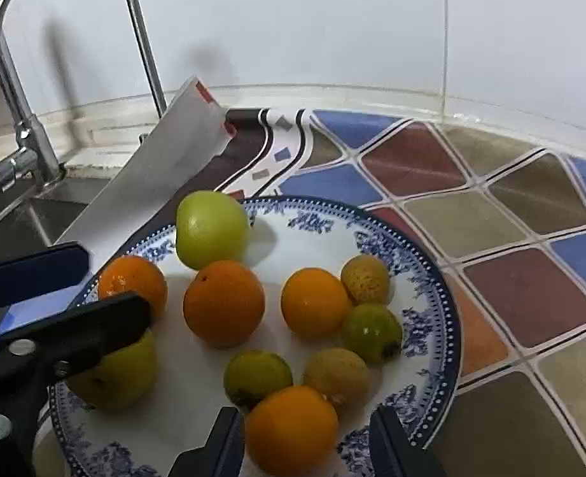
Please estimate how far the green apple at (212, 230) lies from the sink at (2, 218). I need it in mm.
Answer:
The distance from the green apple at (212, 230) to the sink at (2, 218) is 430 mm.
Please estimate how far the spot at pixel (134, 78) lies from the spot at pixel (378, 58). I need it in mm.
Answer:
The distance from the spot at pixel (134, 78) to the spot at pixel (378, 58) is 297 mm.
Please estimate how far the spot at pixel (246, 300) lies from the spot at pixel (34, 174). I need it in mm.
Answer:
The distance from the spot at pixel (246, 300) to the spot at pixel (34, 174) is 465 mm.
Please estimate how far the spot at pixel (403, 44) lies from the spot at pixel (316, 204). I need it in mm.
Answer:
The distance from the spot at pixel (403, 44) to the spot at pixel (316, 204) is 161 mm.
With the green apple at (212, 230) as zero, what's the depth of the sink at (2, 218), in mm?
Answer:
The sink at (2, 218) sits deeper in the scene than the green apple at (212, 230), by 227 mm.
Which one is farther, camera-wise: the spot at pixel (378, 58) or the spot at pixel (246, 300)?
Answer:
Of the spot at pixel (378, 58) and the spot at pixel (246, 300), the more distant from the viewpoint is the spot at pixel (378, 58).
Estimate how far from the lens the spot at pixel (134, 78) is. I need it in mm.
Answer:
From where the picture was taken, the spot at pixel (134, 78) is about 435 mm away.
